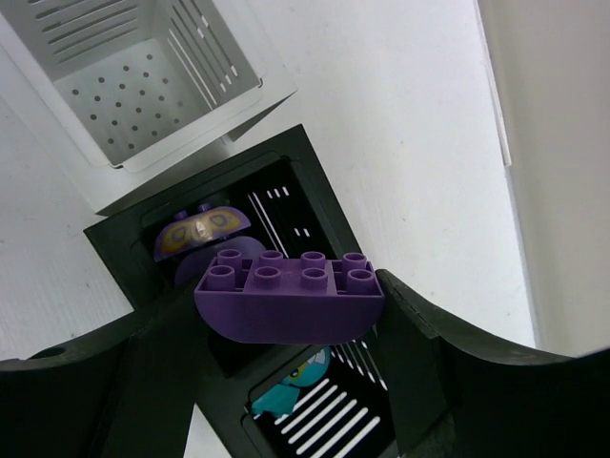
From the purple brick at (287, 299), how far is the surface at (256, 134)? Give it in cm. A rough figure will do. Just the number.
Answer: 21
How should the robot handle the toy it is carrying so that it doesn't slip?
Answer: Keep a firm, even grip on both ends and lower it gently before letting go.
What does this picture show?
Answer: A dark gripper holds a purple toy brick above black slotted bins containing other toy bricks, with a white perforated bin beside them on a pale surface.
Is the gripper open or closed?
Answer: Closed around an object
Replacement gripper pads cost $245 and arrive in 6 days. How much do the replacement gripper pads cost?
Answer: The replacement gripper pads cost $245.
